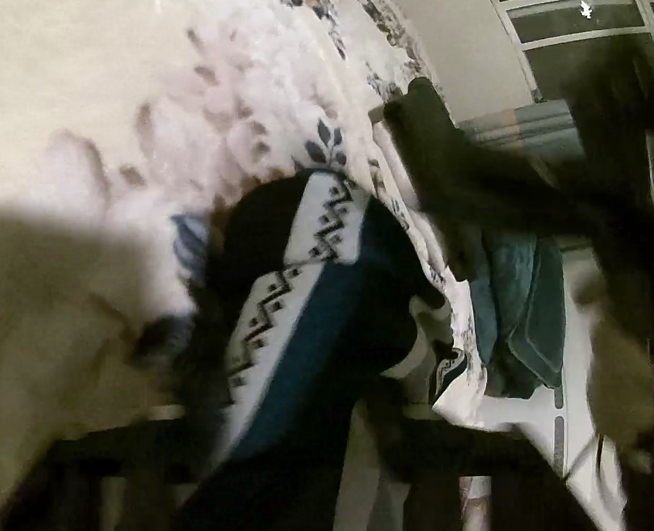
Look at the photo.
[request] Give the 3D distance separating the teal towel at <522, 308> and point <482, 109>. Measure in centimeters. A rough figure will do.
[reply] 103
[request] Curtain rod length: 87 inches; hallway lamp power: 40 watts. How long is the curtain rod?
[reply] The curtain rod is 87 inches long.
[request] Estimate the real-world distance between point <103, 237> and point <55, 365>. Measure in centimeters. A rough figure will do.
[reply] 6
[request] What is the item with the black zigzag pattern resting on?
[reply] It is resting on a light bedspread with a floral print.
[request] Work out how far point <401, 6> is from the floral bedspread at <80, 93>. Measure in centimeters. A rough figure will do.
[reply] 164
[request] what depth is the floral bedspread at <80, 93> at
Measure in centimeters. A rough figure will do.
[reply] 10
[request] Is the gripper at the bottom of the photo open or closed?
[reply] The gripper is open, with its dark jaws spread apart.
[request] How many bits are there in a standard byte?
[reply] Eight bits
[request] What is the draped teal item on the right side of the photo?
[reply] It is a piece of hanging cloth that looks like a towel.
